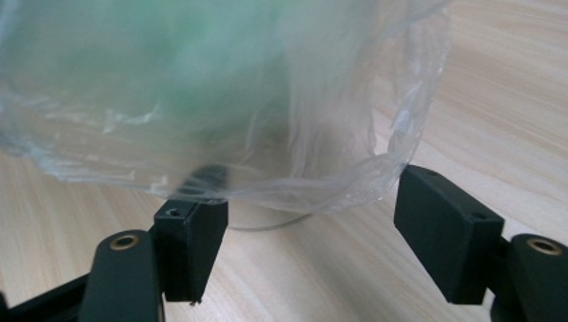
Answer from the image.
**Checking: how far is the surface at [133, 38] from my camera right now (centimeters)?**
16.7

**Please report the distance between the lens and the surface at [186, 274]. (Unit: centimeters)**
7.1

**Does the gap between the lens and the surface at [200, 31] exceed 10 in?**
No

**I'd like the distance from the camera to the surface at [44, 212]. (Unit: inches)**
8.8

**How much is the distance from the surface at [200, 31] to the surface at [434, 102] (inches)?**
6.2

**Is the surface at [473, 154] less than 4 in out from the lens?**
No

